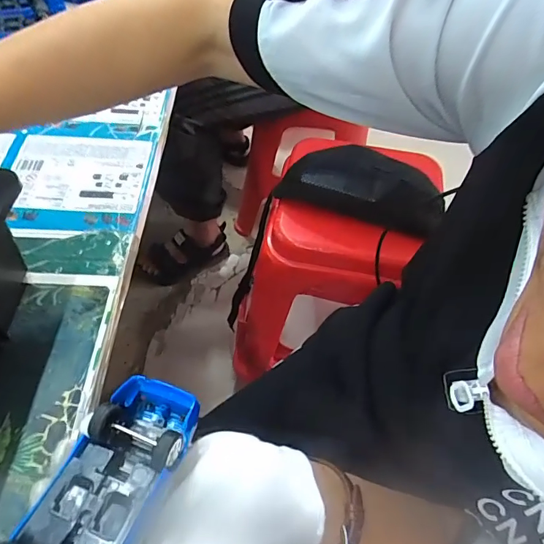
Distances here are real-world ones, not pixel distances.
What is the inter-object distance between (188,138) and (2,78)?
69.7 cm

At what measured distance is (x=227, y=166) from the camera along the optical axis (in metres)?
1.48

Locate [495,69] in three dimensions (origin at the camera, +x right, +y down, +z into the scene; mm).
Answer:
(115, -104, 220)

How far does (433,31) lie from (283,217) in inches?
18.38

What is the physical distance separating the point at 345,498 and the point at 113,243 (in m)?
0.28

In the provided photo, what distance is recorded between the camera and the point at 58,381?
311mm

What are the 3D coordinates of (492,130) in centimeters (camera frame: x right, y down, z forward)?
(12.4, -7.9, 24.1)

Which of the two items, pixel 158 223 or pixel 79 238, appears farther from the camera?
pixel 158 223

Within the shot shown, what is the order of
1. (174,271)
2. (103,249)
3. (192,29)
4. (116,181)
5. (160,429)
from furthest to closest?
(174,271) > (116,181) > (103,249) > (192,29) > (160,429)

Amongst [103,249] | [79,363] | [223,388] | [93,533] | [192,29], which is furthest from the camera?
[223,388]

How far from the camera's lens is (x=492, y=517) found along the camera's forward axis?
0.28m

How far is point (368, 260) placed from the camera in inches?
26.85

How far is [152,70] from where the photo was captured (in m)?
0.31

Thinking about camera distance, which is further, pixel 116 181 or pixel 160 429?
pixel 116 181

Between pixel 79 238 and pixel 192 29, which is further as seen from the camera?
pixel 79 238

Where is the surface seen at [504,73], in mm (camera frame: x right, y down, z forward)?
(119, -101, 218)

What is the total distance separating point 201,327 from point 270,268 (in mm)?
475

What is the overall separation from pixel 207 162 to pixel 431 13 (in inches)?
33.08

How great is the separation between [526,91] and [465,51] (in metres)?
0.04

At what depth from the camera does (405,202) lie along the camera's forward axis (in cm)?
64.4

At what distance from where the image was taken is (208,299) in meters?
1.21

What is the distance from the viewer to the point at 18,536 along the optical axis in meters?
0.20

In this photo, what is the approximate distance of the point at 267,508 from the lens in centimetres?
23.0
